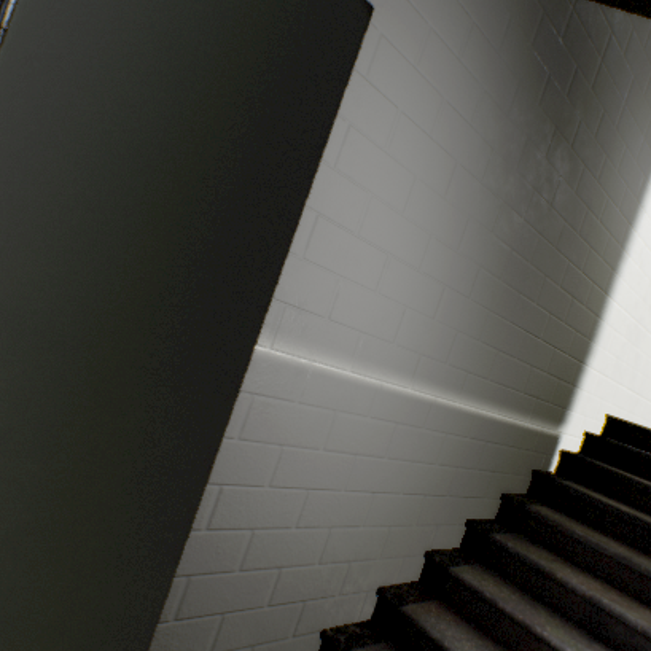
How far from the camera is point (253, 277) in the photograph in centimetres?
72

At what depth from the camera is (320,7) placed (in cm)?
70

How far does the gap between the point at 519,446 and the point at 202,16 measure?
9.78 feet

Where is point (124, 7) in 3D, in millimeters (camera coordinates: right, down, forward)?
(-218, -351, 602)

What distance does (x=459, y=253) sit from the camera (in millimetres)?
2306

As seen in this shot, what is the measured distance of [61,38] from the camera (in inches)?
22.8

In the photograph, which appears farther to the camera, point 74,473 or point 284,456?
point 284,456

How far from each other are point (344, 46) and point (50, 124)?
1.29 feet

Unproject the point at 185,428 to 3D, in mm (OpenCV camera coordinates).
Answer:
(-186, 142, 705)

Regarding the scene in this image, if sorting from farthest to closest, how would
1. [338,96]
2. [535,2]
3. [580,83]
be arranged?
1. [580,83]
2. [535,2]
3. [338,96]

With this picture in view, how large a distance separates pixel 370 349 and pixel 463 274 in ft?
2.09

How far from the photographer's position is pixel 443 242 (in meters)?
2.22

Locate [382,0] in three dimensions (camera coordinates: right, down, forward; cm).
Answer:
(20, -111, 178)

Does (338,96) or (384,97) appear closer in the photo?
(338,96)

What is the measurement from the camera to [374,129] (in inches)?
73.7

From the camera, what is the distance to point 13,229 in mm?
585

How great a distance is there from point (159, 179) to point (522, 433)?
2.91 metres

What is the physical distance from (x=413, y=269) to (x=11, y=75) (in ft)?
5.66

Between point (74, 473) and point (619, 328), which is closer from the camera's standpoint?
point (74, 473)

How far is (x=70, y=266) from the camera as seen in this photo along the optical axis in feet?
2.02

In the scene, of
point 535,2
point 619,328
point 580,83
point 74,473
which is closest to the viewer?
point 74,473

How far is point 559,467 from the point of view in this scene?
3402mm

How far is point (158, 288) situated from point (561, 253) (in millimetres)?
2733
